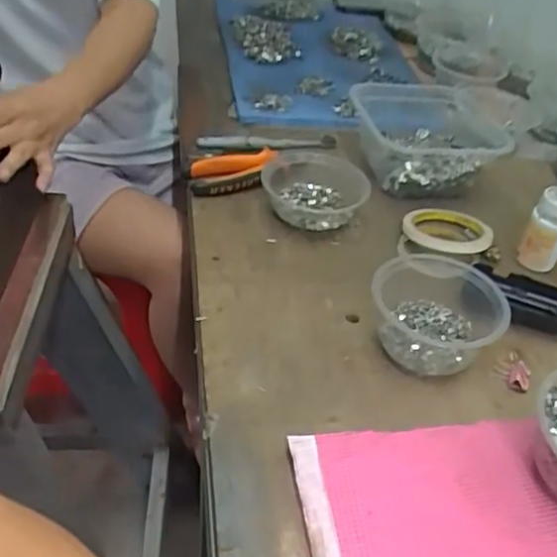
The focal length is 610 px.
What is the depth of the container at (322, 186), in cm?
68.2
